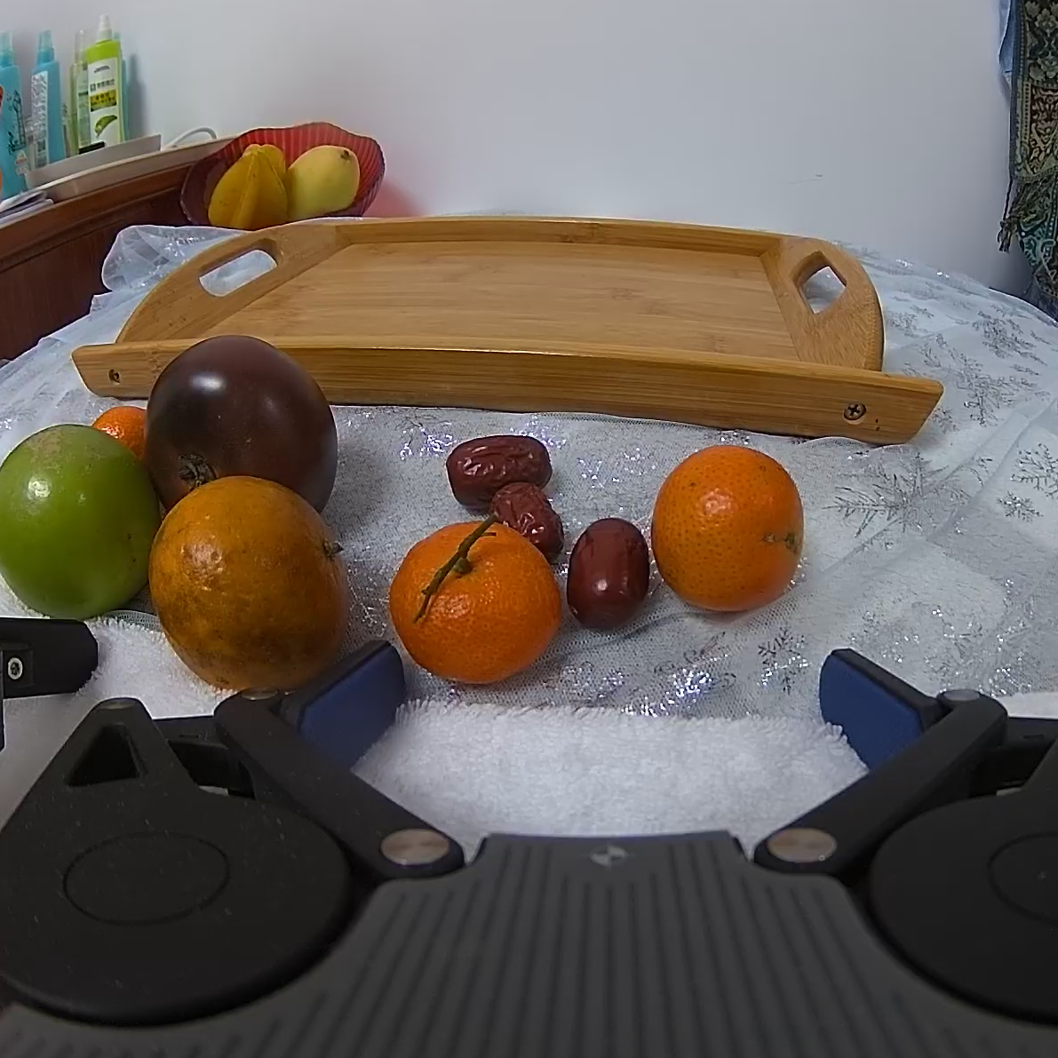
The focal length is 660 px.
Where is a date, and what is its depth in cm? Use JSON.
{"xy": [483, 465], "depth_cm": 19.0}
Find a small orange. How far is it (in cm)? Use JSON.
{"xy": [725, 534], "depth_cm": 15.0}
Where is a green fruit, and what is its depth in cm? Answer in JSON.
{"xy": [74, 510], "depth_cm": 13.3}
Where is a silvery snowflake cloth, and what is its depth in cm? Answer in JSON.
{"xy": [1051, 537], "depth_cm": 19.4}
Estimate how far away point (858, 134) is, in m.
0.625
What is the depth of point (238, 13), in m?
0.567
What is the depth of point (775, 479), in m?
0.156
